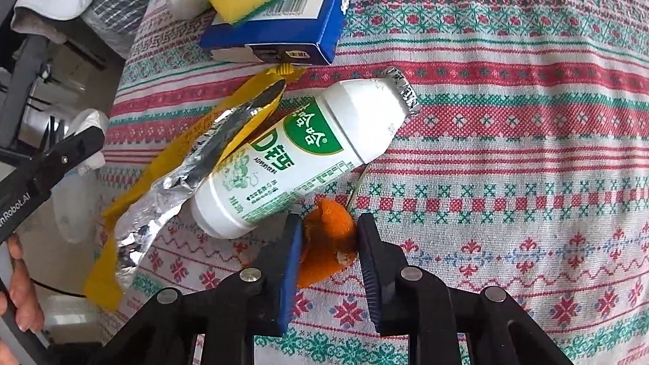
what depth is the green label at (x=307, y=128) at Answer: Roughly 11.0 cm.
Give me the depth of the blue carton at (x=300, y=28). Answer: Roughly 13.9 cm.
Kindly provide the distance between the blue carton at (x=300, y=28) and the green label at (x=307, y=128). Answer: Roughly 6.5 cm.
